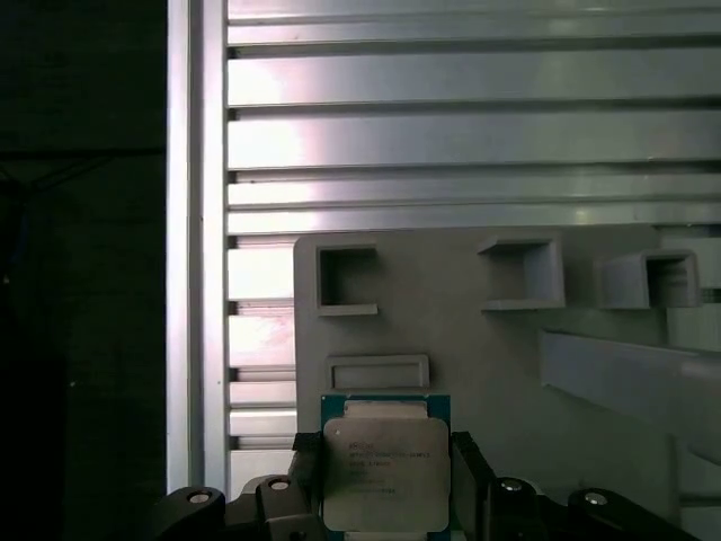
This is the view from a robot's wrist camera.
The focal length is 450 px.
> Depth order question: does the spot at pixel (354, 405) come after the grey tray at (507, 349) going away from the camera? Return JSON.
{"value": false}
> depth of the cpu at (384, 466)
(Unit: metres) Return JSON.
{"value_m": 0.145}
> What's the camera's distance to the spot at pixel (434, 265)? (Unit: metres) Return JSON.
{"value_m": 0.263}
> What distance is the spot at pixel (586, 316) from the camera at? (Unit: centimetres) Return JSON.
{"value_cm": 26.0}
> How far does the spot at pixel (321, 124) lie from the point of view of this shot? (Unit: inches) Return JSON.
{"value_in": 10.8}
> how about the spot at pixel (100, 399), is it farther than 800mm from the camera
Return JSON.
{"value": true}
